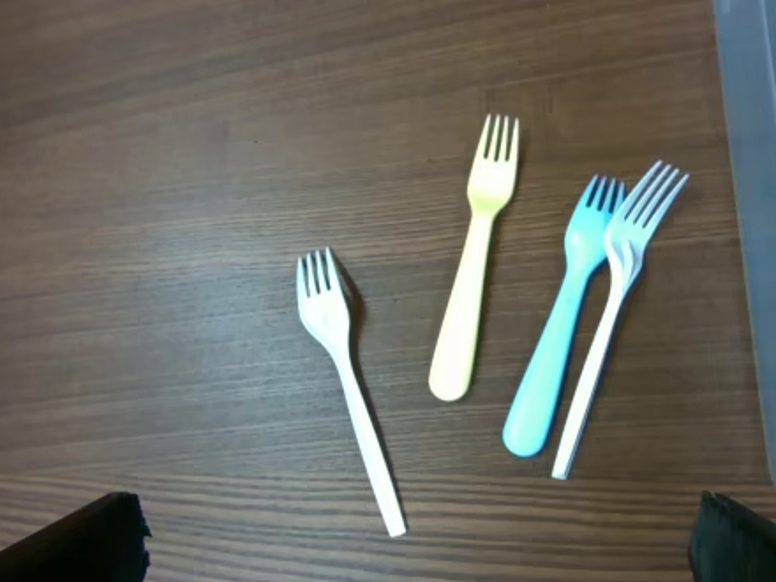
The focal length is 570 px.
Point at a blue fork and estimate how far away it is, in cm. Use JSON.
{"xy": [538, 390], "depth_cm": 30.3}
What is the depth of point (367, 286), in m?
0.335
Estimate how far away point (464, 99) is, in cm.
34.0
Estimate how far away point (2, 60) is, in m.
0.408
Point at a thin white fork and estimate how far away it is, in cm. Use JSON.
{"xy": [323, 311], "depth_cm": 32.3}
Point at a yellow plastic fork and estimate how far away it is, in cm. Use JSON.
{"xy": [496, 157], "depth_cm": 32.7}
